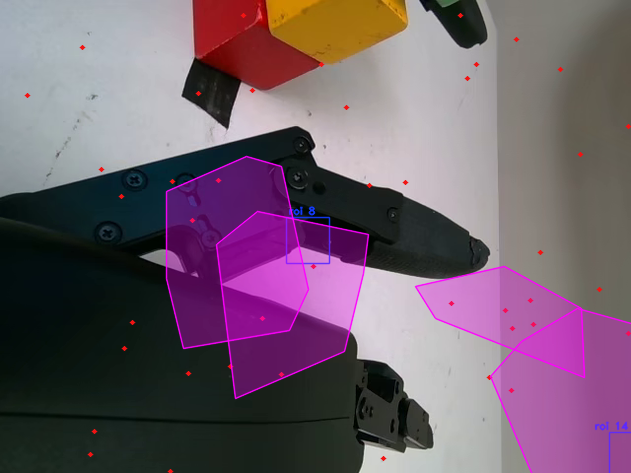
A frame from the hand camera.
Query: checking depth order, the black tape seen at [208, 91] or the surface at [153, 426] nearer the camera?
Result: the surface at [153, 426]
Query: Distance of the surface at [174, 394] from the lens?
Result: 2.4 inches
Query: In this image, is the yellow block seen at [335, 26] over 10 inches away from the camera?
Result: no
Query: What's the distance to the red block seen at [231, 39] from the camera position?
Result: 7.0 inches
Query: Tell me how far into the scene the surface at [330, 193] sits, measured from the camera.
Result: 3.5 inches
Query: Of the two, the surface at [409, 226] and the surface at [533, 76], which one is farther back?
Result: the surface at [533, 76]
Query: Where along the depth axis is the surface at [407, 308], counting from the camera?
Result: 14.2 inches
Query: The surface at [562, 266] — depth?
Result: 30.4 inches
